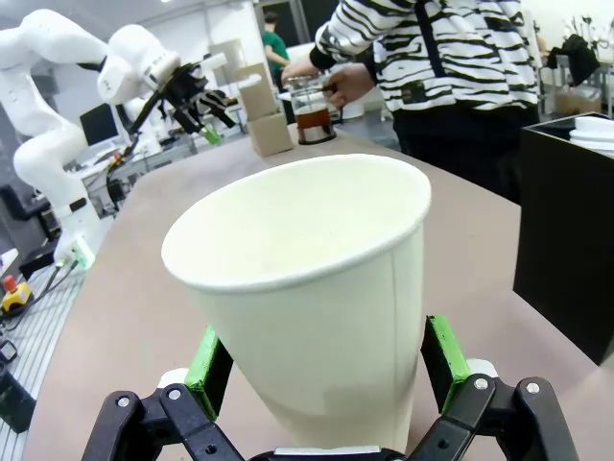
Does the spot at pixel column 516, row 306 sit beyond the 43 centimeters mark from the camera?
No

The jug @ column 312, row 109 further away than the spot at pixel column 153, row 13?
No

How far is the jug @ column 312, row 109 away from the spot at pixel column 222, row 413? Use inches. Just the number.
28.8

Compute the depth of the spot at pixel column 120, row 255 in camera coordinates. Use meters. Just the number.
0.532

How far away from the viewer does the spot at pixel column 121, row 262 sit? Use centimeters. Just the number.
50.7

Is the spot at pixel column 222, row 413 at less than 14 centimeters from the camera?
No

